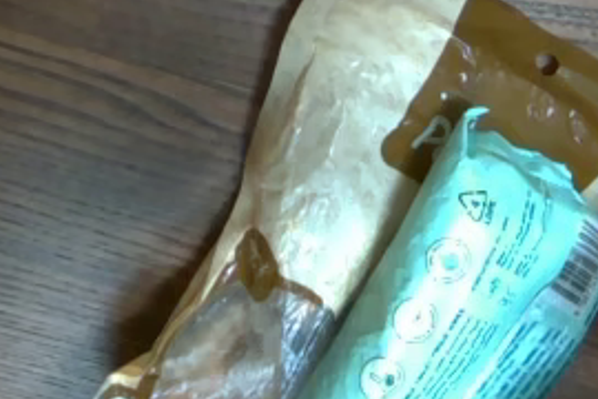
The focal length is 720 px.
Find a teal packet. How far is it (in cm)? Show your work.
Pixel: (499, 273)
Endpoints: (363, 290), (539, 398)
Size in the image = sqrt((539 - 363)^2 + (398 - 290)^2) = 206 px
True size: about 6.1 cm
Distance = focal length * true size / size in the image = 720 * 6.1 / 206 = 21.3 cm
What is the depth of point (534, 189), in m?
0.20
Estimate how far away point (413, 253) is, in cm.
20.9
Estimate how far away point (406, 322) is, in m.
0.21
